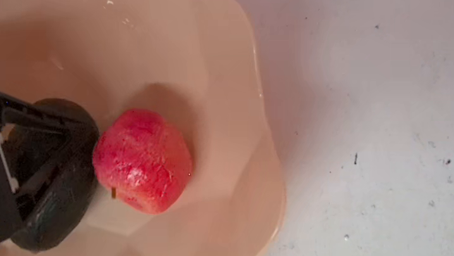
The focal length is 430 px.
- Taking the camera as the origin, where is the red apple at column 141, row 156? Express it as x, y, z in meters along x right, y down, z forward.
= -0.052, 0.013, 0.257
